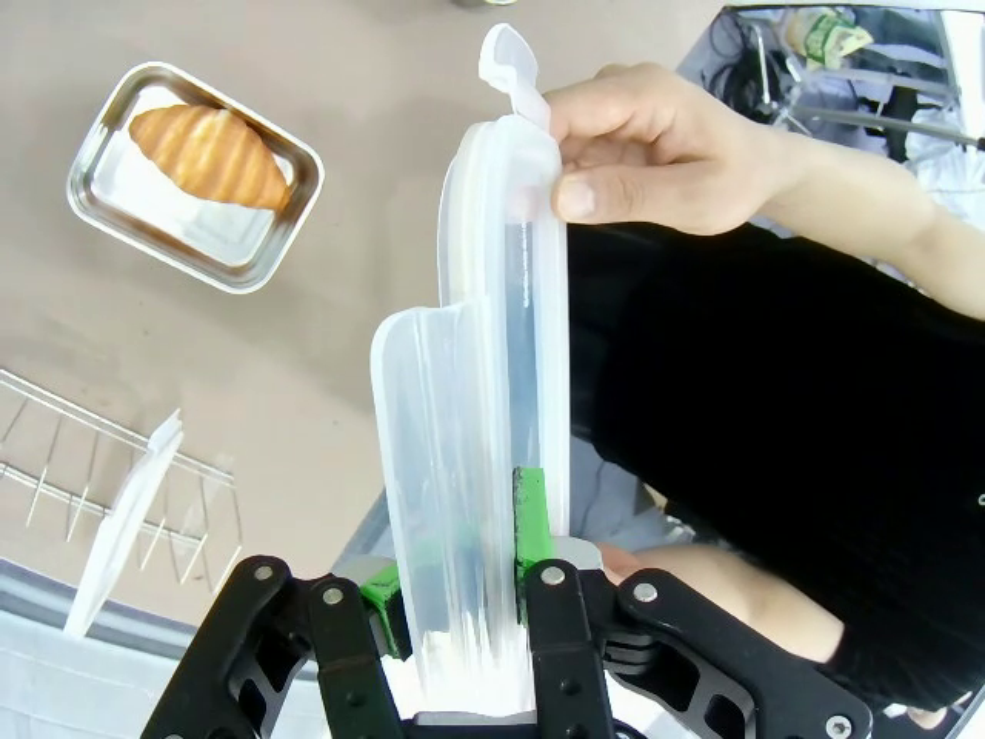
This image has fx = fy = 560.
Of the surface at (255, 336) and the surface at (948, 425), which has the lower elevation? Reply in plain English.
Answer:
It's the surface at (255, 336).
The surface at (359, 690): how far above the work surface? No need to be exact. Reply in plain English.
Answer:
It's 44 cm up.
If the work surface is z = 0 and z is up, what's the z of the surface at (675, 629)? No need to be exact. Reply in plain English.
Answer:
It's 45 cm up.
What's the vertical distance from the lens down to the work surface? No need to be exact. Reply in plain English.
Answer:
It's 49 cm up.
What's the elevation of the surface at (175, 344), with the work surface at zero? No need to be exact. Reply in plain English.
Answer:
Its height is 0 cm.
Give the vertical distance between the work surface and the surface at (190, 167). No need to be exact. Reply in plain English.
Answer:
It's 4 cm up.
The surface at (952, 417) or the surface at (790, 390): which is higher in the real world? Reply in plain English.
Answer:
The surface at (952, 417) is higher.
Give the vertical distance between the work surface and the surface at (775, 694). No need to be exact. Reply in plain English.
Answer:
It's 48 cm up.
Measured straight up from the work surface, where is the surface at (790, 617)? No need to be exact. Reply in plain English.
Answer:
Its height is 38 cm.
